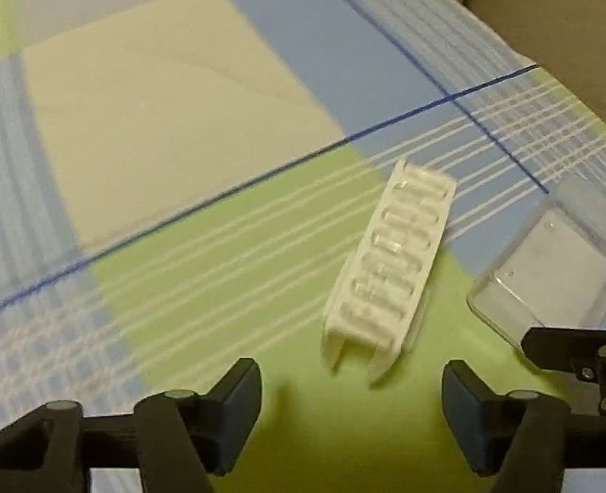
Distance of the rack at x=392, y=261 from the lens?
around 7.4 in
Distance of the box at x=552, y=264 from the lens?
around 9.6 in
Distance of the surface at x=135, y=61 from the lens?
around 11.5 in
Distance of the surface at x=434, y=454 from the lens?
around 7.6 in
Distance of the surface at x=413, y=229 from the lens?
around 7.6 in
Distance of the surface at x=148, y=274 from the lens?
around 8.8 in
